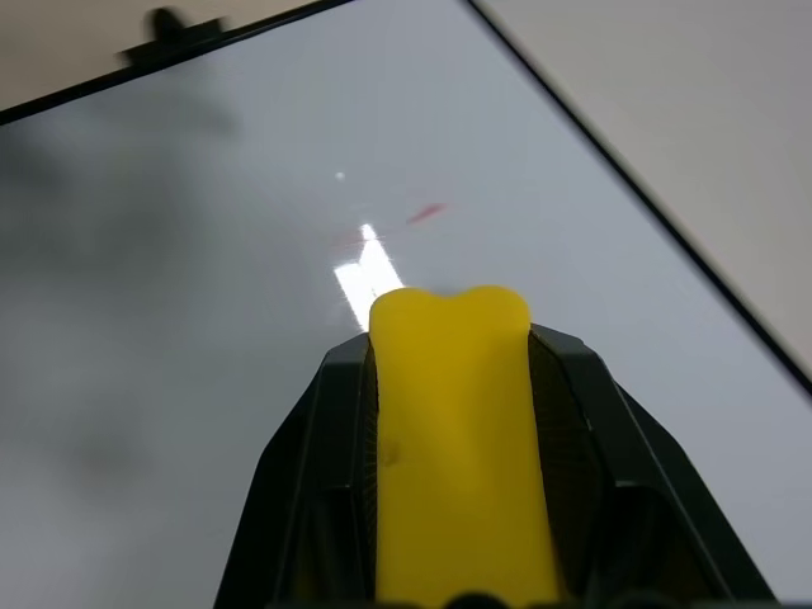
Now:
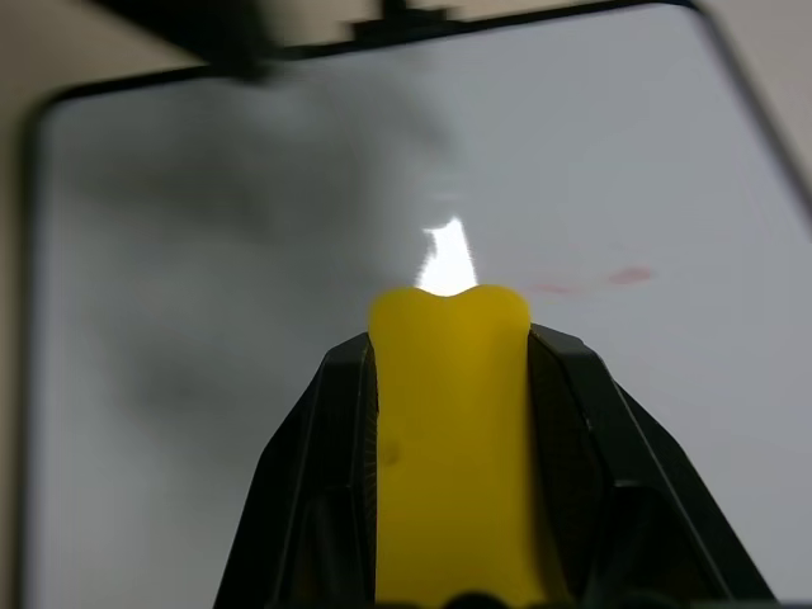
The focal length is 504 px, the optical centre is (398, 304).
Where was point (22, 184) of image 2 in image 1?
out of view
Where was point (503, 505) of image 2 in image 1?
moved
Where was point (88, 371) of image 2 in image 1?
out of view
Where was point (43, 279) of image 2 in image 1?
out of view
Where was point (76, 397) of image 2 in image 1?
out of view
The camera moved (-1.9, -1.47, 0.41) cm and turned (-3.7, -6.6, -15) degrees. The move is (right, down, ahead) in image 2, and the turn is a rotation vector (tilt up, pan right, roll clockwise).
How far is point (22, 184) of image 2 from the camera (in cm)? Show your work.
In image 1: out of view, so can't triangulate
Depth by eye ≈ 14.7 cm
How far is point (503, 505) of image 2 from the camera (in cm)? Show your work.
In image 1: it moved, so can't triangulate
Depth by eye ≈ 7.8 cm
